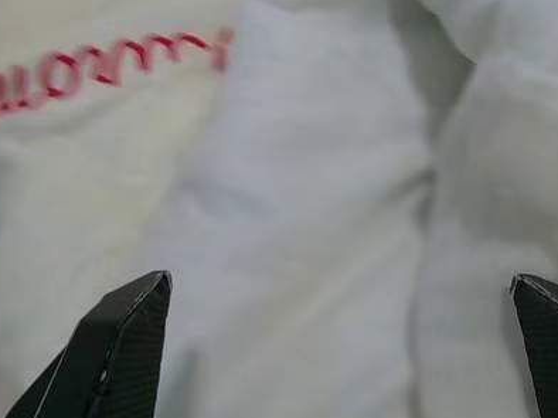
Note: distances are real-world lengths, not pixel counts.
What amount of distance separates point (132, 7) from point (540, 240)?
253mm

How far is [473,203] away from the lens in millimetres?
139

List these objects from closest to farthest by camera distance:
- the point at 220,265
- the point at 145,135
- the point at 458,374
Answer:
1. the point at 458,374
2. the point at 220,265
3. the point at 145,135

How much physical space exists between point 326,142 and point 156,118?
3.72 inches

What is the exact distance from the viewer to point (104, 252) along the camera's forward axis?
22.1 cm

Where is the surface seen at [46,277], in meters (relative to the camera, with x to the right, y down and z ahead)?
(-0.087, 0.025, 0.218)

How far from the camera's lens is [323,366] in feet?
0.48

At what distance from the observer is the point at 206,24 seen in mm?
296

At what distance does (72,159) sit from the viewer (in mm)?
251

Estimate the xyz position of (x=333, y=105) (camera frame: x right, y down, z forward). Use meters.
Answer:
(0.020, -0.038, 0.209)

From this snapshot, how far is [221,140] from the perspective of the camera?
0.20 m

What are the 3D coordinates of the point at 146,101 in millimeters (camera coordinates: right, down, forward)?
(-60, -49, 265)

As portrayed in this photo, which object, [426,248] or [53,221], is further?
[53,221]

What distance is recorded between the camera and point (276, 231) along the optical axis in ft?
0.60

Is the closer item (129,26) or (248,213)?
(248,213)

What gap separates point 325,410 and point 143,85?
0.18 m

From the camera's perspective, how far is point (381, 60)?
218 millimetres

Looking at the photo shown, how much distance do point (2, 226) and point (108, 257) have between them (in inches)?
1.87

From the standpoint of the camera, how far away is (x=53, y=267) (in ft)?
0.72

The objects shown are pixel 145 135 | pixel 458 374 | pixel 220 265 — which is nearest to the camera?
pixel 458 374

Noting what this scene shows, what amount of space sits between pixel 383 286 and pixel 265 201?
0.164 ft

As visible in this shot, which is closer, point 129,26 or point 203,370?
point 203,370
